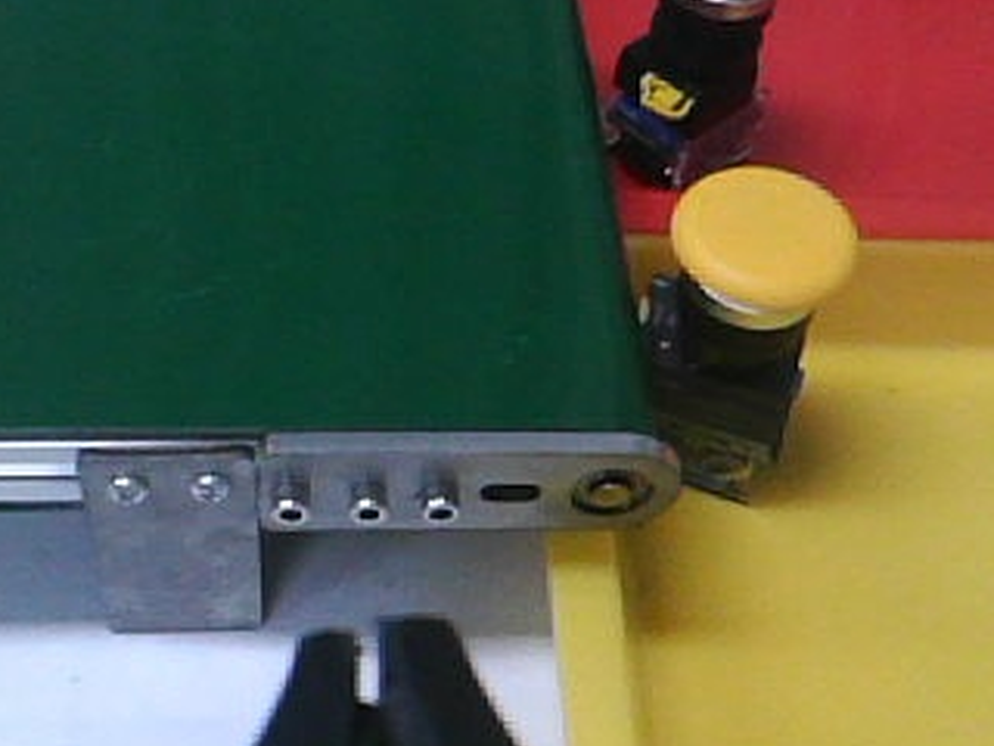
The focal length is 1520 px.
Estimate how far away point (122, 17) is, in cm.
35.3
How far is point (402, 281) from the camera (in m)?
0.310
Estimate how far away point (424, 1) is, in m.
0.362
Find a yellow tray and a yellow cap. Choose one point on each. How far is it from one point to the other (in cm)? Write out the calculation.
Yellow tray: at (976, 735), depth ≈ 32.8 cm
Yellow cap: at (762, 237), depth ≈ 31.1 cm
Offset in the image plane ≈ 11.6 cm
Depth offset = 32.8 - 31.1 = 1.7 cm
Distance = √(offset in the image plane² + depth offset²) = √(11.6² + 1.7²) = 11.7 cm
